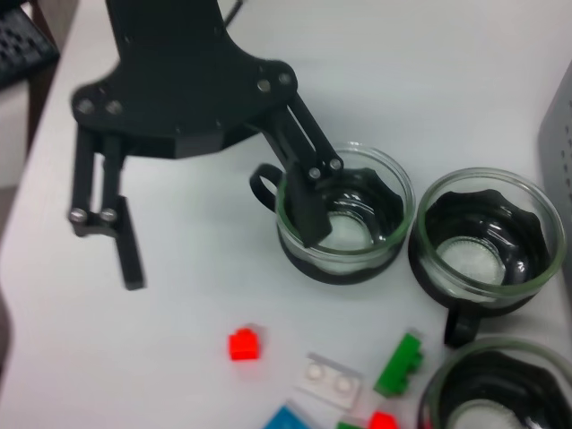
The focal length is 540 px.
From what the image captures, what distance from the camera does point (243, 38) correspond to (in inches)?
16.99

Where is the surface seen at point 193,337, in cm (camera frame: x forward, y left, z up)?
(30.1, 5.1, -6.8)

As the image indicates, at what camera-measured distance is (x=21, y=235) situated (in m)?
0.341

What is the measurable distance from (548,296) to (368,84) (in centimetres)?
19.1

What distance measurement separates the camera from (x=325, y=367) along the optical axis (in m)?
0.282

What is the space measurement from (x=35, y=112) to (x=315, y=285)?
507mm

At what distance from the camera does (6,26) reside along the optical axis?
71.7 cm

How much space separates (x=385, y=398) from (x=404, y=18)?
300 millimetres

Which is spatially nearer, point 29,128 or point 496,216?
point 496,216

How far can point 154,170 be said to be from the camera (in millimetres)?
365

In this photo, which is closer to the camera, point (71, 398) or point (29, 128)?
point (71, 398)

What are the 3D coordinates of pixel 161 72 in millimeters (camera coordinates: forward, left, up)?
(201, 45, 52)

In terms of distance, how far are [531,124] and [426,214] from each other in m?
0.132

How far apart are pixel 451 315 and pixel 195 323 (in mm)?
140

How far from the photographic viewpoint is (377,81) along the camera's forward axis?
1.319 ft

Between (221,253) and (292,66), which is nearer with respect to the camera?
(221,253)

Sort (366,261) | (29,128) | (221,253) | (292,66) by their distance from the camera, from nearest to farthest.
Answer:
(366,261), (221,253), (292,66), (29,128)

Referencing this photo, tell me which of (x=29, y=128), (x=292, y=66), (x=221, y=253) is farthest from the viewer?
(x=29, y=128)

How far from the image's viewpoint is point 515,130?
0.372 meters

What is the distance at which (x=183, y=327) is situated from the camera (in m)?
0.305

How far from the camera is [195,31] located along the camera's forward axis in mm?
206

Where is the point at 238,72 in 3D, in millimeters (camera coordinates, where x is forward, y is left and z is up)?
(205, 18, 54)

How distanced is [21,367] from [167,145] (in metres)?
0.172
